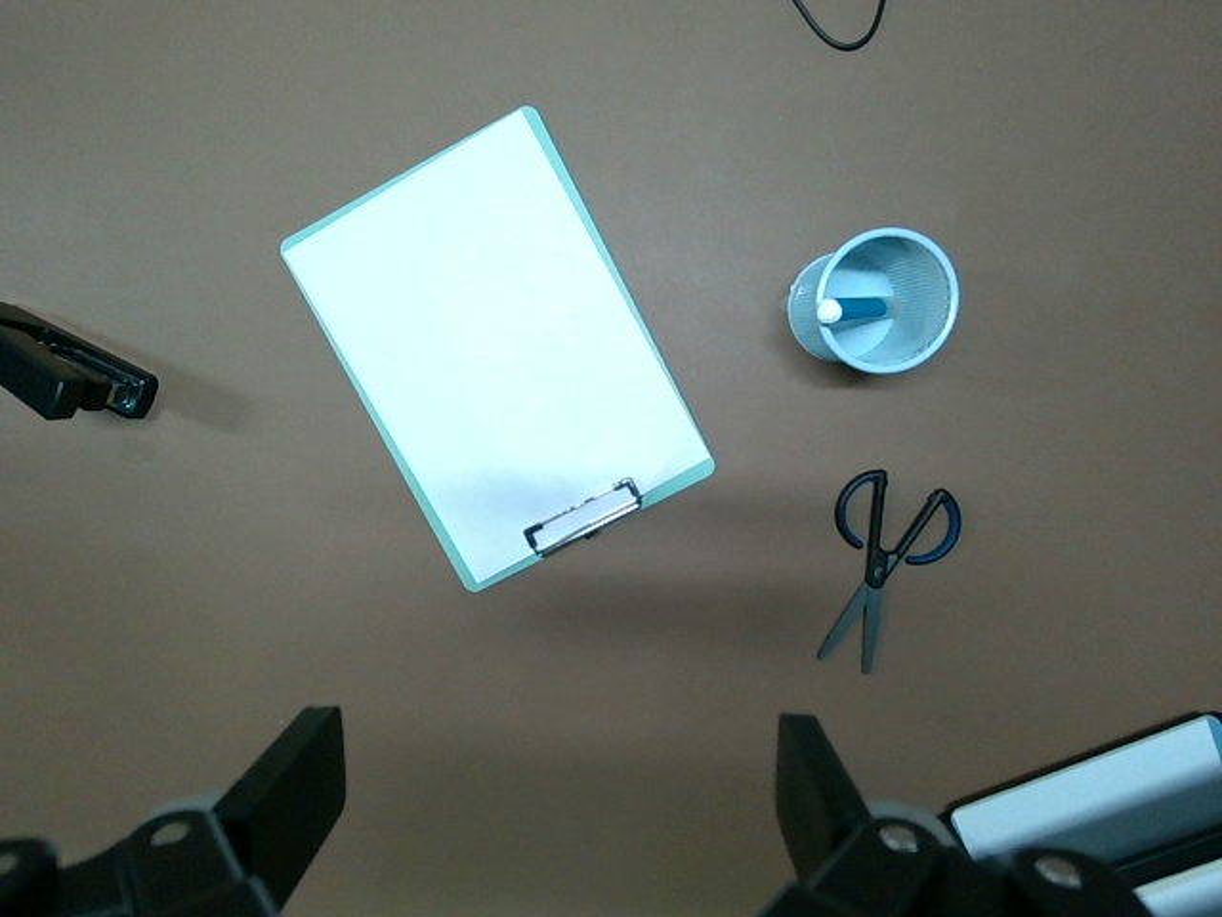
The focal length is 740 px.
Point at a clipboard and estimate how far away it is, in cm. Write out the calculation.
Location: (468, 297)
Edge pixels: (405, 174), (592, 534)
Span in the image = √((592 − 405)² + (534 − 174)²) = 406 px
Physical span ≈ 30.7 cm
Distance = focal length × physical span ÷ span in the image = 740 × 30.7 ÷ 406 = 56.0 cm
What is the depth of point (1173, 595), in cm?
57.9
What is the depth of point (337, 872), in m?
0.632
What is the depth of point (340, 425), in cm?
58.0
